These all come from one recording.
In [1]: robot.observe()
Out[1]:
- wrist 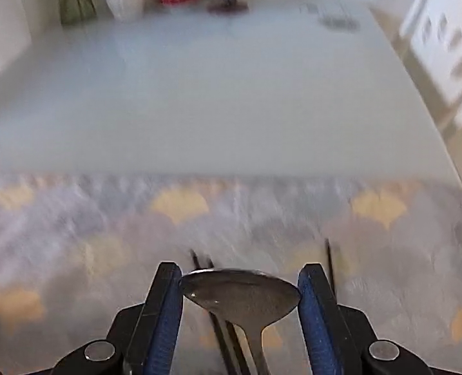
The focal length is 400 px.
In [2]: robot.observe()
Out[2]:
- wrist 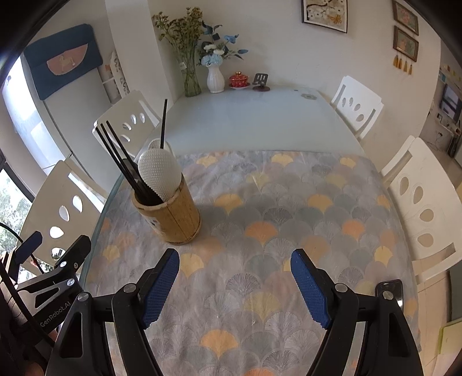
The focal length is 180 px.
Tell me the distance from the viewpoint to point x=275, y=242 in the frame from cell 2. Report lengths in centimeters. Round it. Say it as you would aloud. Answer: thirty-one centimetres
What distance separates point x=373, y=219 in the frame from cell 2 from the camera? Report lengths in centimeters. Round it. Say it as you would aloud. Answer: thirty-one centimetres
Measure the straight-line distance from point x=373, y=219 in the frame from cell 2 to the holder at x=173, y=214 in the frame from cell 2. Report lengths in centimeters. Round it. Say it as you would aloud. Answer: forty-one centimetres
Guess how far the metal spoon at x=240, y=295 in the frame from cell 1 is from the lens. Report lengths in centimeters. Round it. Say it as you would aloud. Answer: twelve centimetres
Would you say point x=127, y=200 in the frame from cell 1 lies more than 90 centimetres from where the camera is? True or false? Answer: false
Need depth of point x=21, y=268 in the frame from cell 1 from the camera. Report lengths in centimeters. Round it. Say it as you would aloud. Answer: thirty-four centimetres
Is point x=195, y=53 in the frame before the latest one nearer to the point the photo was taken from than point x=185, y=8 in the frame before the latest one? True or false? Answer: true
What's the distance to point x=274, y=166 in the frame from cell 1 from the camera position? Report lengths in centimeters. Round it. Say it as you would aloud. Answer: forty-three centimetres
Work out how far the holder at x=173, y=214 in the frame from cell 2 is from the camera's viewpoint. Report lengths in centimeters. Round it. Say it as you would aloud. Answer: twenty-six centimetres
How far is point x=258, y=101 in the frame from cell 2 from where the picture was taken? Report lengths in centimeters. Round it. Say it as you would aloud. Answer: seventy centimetres
